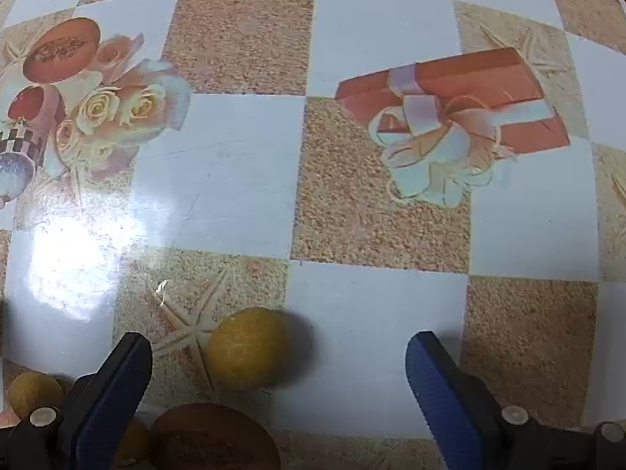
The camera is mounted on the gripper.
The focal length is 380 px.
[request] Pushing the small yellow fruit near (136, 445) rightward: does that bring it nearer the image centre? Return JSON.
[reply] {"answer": "yes"}
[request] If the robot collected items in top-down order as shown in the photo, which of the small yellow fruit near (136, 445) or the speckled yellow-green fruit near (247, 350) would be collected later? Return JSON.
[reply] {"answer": "the small yellow fruit"}
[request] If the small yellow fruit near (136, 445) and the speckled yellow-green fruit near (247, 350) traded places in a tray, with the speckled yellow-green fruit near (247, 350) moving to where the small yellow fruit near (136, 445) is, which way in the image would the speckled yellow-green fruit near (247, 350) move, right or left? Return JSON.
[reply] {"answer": "left"}
